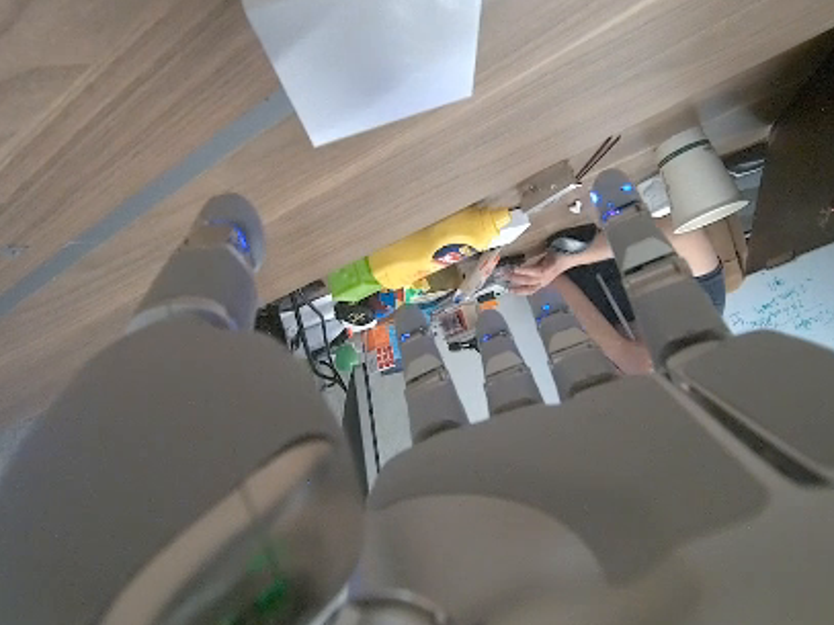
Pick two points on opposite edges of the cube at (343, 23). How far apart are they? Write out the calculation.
Physical size: about 6.9 cm
Edge pixels: (251, 23), (480, 23)
Size in pixels = 480 - 251 = 229 px
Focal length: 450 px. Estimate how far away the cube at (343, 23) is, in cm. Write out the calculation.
Distance = focal length * physical size / size in pixels = 450 * 6.9 / 229 = 13.6 cm
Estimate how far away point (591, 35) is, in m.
0.280
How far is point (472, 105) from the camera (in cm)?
31.0
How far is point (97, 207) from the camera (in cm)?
28.6
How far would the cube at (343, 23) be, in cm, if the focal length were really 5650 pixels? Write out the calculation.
Distance = focal length * physical size / size in pixels = 5650 * 6.9 / 229 = 170.2 cm
